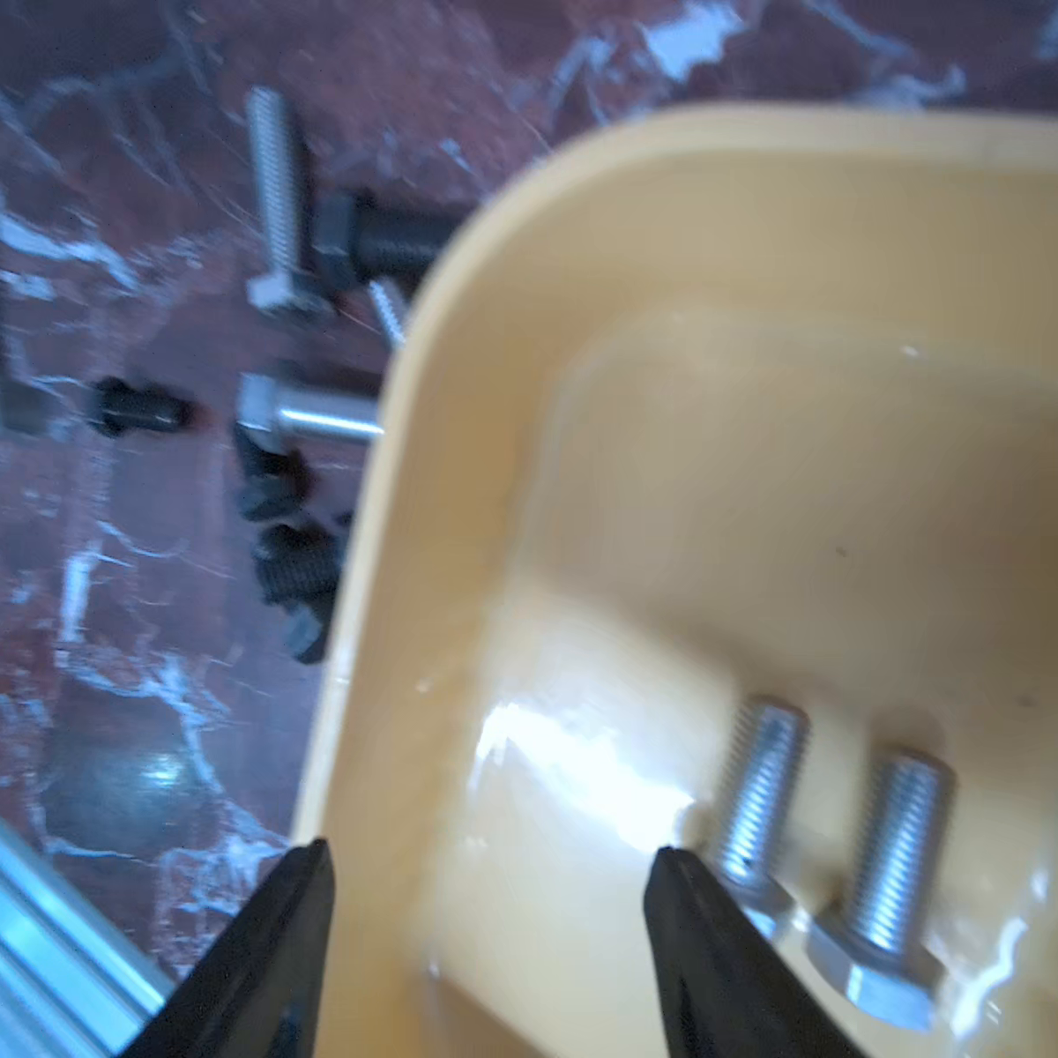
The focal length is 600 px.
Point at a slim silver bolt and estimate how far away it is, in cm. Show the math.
Position in the image: (284, 292)
Edges: (250, 89), (293, 319)
Span in the image = sqrt((293 - 250)^2 + (319 - 89)^2) = 234 px
Physical span ≈ 6.8 cm
Distance = focal length * physical span / span in the image = 600 * 6.8 / 234 = 17.4 cm
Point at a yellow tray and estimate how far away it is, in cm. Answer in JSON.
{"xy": [866, 413], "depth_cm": 13.6}
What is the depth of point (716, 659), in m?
0.151
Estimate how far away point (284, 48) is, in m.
0.188
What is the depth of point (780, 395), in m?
0.142
